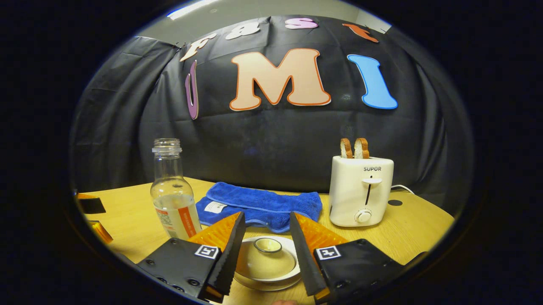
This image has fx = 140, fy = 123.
Prompt: How far is the toaster @ [360, 190] from me, looking through this camera? A rough figure will do. Say it as you would aloud.
Response: twenty-two centimetres

Prompt: Work out which of the spot at [328, 150] and the blue towel @ [263, 205] is closer to the camera.
Response: the blue towel @ [263, 205]

Prompt: Say the depth of the spot at [377, 111]. A rough figure will do. Say it as you would aloud.
Response: thirty-six centimetres

Prompt: Estimate how far from the lens the spot at [372, 78] is. A rough figure will do. Say it as you would aloud.
Response: thirty-four centimetres

Prompt: Please verify whether the lens is less than 30 centimetres from the spot at [202, 181]. True or false?
Response: false

Prompt: From the camera, how far is the spot at [180, 71]? A rough figure will do. Say it as you would aloud.
Response: sixty-one centimetres

